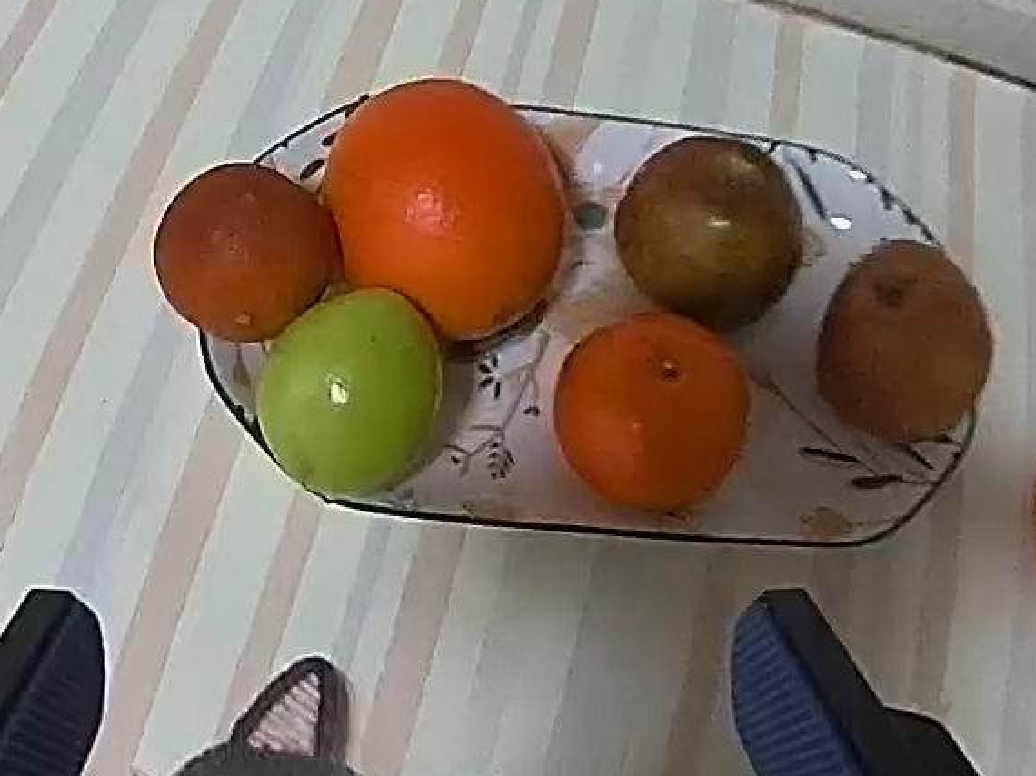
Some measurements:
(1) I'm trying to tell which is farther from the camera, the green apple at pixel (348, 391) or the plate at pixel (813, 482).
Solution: The plate.
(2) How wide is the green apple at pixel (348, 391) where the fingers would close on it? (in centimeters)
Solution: About 5cm.
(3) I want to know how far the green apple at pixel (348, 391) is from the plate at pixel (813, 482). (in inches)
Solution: About 7in.
